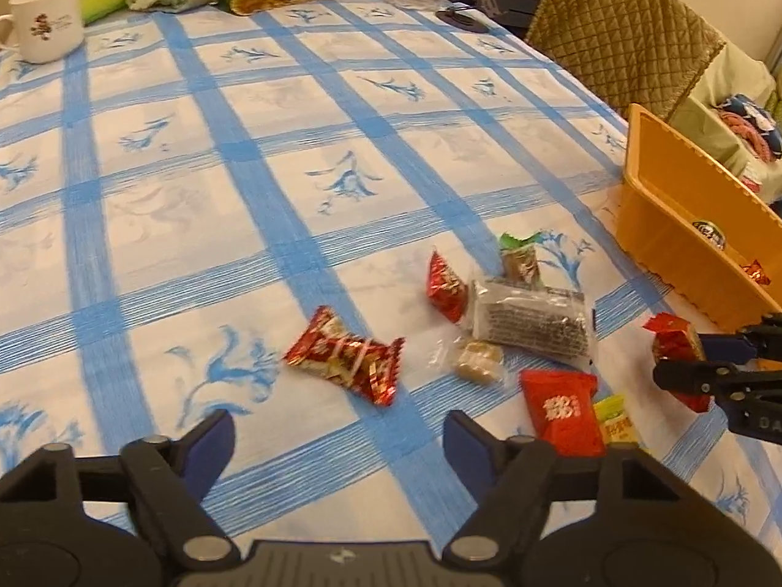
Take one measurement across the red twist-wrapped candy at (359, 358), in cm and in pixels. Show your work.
Real size ~ 5.0 cm
Opposite edges: (303, 333), (399, 376)
Apparent size = sqrt((399 - 303)**2 + (376 - 333)**2) = 105 px
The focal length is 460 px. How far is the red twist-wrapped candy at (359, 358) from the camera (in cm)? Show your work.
Depth = focal length * real size / apparent size = 460 * 5.0 / 105 = 21.9 cm
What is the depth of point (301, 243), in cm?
26.8
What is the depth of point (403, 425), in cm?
21.1
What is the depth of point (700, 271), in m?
0.269
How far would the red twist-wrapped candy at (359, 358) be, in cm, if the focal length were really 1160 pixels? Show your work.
Depth = focal length * real size / apparent size = 1160 * 5.0 / 105 = 55.2 cm
